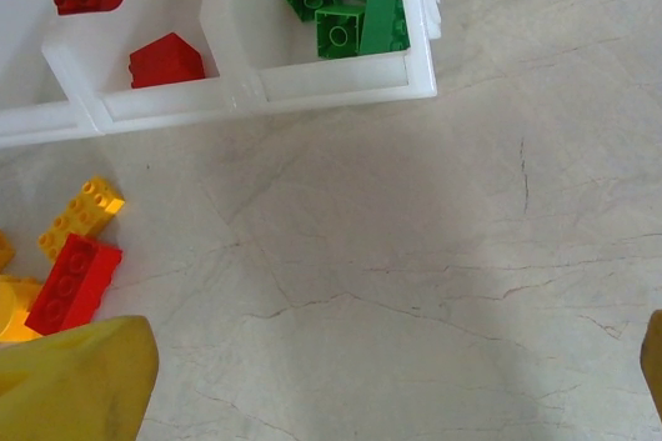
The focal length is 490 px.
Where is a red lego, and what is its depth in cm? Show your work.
Pixel: (69, 297)
Endpoints: (49, 276), (100, 301)
Apparent size = sqrt((100 - 49)^2 + (301 - 276)^2) = 57 px
Actual size ≈ 3.8 cm
Distance from the camera = focal length * actual size / apparent size = 490 * 3.8 / 57 = 32.7 cm
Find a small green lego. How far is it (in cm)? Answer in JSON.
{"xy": [339, 23], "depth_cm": 32.3}
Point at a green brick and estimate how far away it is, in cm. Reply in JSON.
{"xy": [386, 25], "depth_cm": 30.2}
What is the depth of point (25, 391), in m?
0.06
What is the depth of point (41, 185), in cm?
38.6
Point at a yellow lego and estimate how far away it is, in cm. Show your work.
Pixel: (89, 213)
Endpoints: (50, 258), (111, 187)
Apparent size = sqrt((111 - 50)^2 + (258 - 187)^2) = 94 px
Actual size ≈ 6.4 cm
Distance from the camera = focal length * actual size / apparent size = 490 * 6.4 / 94 = 33.4 cm
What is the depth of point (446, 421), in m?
0.25
